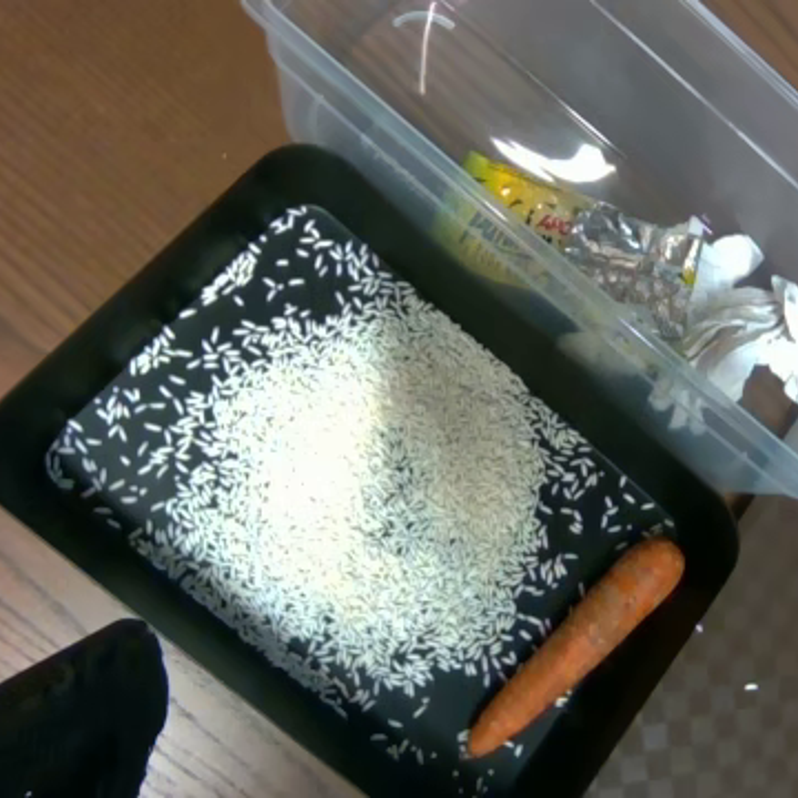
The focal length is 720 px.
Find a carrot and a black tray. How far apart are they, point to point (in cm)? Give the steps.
Carrot: pixel (630, 590), depth ≈ 32.1 cm
Black tray: pixel (300, 176), depth ≈ 32.0 cm
Offset in the image plane ≈ 23.6 cm
Depth offset = 32.1 - 32.0 = 0.1 cm
Straight-line distance = √(offset in the image plane² + depth offset²) = √(23.6² + 0.1²) = 23.6 cm
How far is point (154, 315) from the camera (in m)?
0.305
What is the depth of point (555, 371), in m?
0.338
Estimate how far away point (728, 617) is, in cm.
35.7
